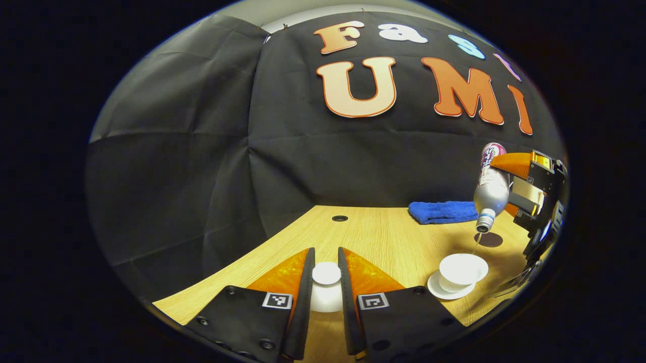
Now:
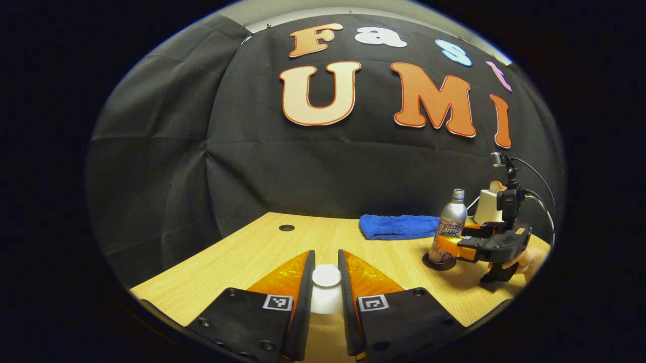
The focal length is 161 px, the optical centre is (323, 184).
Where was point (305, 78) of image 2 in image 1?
[343, 73]
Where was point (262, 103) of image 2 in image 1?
[303, 97]
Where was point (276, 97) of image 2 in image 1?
[316, 92]
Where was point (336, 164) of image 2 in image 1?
[385, 154]
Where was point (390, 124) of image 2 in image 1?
[431, 114]
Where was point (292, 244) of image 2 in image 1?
[351, 232]
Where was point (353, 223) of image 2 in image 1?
[402, 210]
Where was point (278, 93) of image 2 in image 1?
[318, 87]
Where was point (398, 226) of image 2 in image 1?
[446, 210]
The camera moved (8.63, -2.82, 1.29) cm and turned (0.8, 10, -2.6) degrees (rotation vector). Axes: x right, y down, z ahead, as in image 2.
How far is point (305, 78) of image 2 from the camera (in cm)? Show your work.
Match in image 1: (343, 73)
Lens distortion: too large to triangulate
Depth by eye: about 51.6 cm
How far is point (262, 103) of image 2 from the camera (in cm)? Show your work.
Match in image 1: (303, 97)
Lens distortion: too large to triangulate
Depth by eye: about 56.7 cm
